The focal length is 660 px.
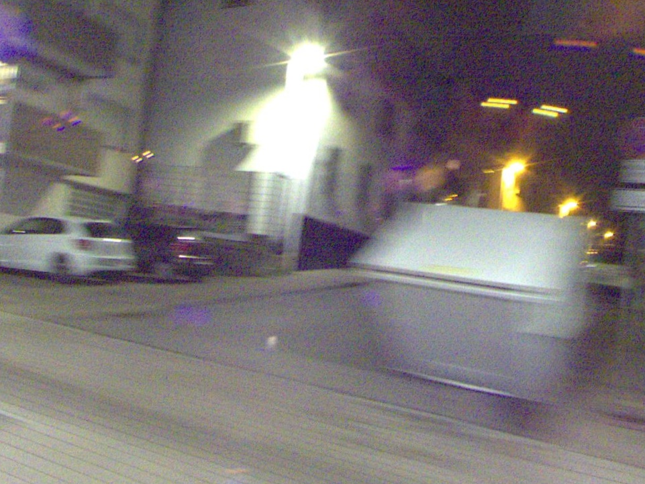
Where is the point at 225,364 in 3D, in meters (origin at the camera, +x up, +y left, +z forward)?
(-1.43, 1.18, 7.91)

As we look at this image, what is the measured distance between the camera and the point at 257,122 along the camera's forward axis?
20776mm

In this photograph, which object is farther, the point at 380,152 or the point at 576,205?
the point at 576,205

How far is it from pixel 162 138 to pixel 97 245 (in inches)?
371

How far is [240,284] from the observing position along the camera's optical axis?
16.9 m

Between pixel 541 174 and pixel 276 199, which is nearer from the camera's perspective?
pixel 276 199

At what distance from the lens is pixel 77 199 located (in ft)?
64.6

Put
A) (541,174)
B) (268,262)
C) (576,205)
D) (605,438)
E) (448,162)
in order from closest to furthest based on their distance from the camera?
(605,438), (268,262), (448,162), (541,174), (576,205)

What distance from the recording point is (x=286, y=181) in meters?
20.2

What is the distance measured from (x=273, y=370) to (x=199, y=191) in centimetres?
1472

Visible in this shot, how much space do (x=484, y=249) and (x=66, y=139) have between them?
523 inches

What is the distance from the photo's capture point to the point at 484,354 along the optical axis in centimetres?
742

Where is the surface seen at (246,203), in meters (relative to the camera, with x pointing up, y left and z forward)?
(1.08, 2.25, 19.38)

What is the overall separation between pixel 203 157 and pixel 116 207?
3.25 m

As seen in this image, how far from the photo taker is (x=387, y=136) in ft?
84.6

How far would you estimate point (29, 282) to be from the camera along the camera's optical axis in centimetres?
1392

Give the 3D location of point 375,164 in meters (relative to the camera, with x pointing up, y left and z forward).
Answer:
(2.72, -1.91, 24.59)

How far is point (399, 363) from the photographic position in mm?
8298

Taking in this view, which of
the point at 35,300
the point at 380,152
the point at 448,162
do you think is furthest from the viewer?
the point at 448,162

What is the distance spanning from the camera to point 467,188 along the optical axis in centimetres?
3642

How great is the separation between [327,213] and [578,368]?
40.9 feet

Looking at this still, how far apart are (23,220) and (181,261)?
375 cm

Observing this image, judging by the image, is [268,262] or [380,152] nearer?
[268,262]
